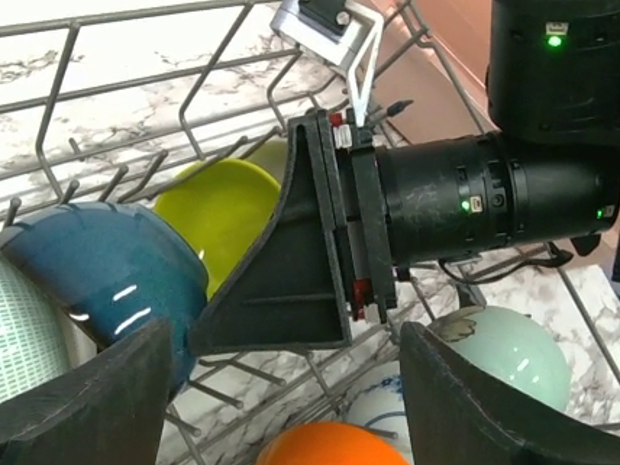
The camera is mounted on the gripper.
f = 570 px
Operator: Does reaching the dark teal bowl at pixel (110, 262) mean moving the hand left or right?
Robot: left
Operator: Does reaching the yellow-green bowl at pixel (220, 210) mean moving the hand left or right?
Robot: left
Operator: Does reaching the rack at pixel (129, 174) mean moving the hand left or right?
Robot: left
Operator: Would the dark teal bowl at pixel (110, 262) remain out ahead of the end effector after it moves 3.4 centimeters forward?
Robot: yep
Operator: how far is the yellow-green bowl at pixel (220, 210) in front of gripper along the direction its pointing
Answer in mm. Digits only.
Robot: 194
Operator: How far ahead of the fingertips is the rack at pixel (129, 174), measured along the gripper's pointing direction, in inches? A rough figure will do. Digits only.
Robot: 10
